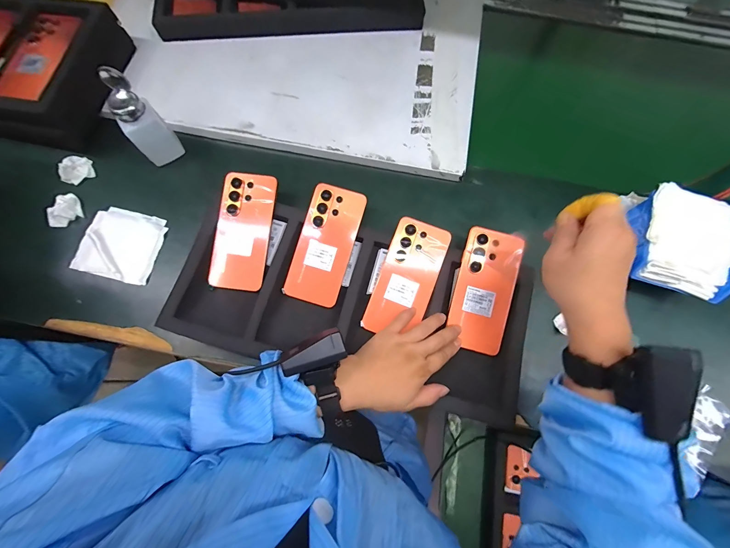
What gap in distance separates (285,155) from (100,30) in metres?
0.28

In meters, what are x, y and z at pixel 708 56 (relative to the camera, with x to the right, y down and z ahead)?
(0.651, -0.412, 0.581)

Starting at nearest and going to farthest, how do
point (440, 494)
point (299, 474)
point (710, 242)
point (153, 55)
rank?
point (299, 474) → point (710, 242) → point (153, 55) → point (440, 494)

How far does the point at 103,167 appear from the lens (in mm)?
473

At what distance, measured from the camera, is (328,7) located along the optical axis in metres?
0.52

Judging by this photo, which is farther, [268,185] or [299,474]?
[268,185]

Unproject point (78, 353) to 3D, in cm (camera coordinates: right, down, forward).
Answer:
(-53.9, 14.9, 58.1)

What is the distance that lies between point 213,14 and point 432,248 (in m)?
0.54

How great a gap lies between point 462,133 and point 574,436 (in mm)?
439

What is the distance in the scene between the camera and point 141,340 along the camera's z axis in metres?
0.42

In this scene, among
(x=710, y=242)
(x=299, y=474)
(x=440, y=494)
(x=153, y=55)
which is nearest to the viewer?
(x=299, y=474)

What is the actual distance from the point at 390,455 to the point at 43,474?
37.5cm

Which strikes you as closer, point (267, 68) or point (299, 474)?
point (299, 474)

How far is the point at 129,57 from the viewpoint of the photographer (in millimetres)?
489

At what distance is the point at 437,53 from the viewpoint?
546 mm

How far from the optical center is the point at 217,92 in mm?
490

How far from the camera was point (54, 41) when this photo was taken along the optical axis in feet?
1.40

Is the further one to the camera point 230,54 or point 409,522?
point 230,54

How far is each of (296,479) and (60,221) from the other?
482 mm

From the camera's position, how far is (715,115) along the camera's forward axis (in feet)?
2.00

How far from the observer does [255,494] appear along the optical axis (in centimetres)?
22.5

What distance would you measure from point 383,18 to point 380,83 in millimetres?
121

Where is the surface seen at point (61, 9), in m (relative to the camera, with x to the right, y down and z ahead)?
(-0.430, -0.375, 0.437)
